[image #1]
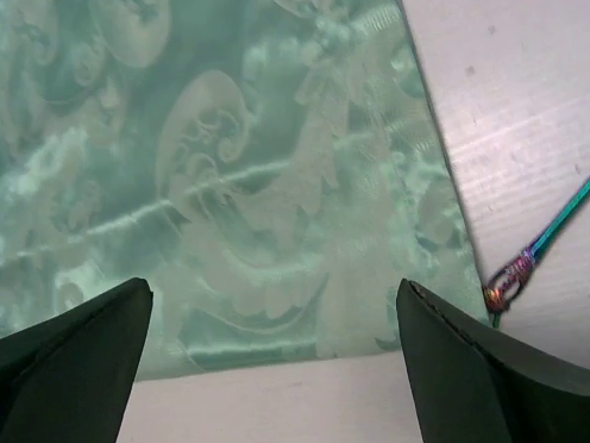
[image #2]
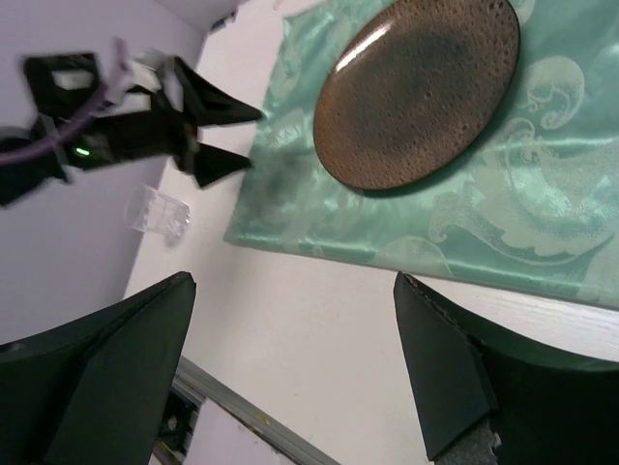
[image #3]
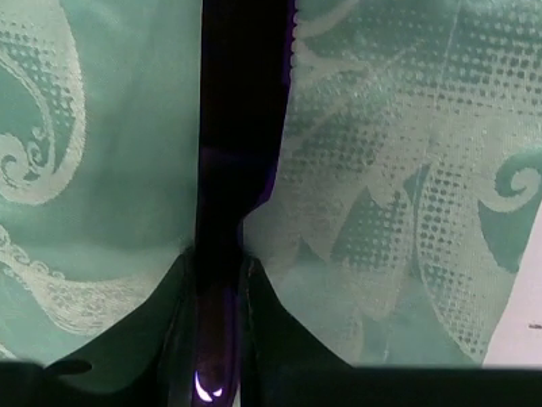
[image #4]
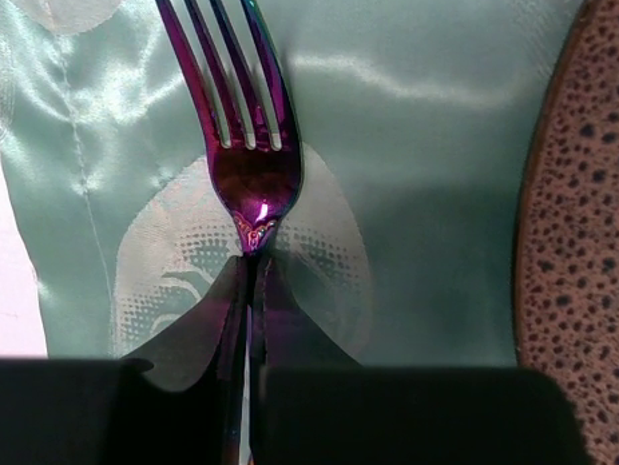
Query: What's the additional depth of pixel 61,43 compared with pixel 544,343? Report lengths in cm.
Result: 3.5 centimeters
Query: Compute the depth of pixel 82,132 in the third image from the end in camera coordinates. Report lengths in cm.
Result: 37.8 centimeters
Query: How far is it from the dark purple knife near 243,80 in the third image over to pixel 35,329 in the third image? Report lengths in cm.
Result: 10.4 centimeters
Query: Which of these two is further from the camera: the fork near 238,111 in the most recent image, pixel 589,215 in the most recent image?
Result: the fork near 238,111 in the most recent image
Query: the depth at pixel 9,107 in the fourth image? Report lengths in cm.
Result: 16.0 centimeters
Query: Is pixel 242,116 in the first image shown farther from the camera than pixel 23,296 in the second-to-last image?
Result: yes
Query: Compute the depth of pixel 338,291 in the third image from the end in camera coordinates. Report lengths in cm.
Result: 41.8 centimeters
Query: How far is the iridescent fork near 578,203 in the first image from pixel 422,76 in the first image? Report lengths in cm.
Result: 10.2 centimeters
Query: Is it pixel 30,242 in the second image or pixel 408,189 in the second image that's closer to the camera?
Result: pixel 408,189 in the second image
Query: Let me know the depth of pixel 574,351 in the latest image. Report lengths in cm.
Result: 10.9 centimeters
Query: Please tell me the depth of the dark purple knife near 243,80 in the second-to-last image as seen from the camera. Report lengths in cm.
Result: 12.3 centimeters
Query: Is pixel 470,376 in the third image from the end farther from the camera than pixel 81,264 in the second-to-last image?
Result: no
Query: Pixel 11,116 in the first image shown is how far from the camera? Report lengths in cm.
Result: 45.5 centimeters
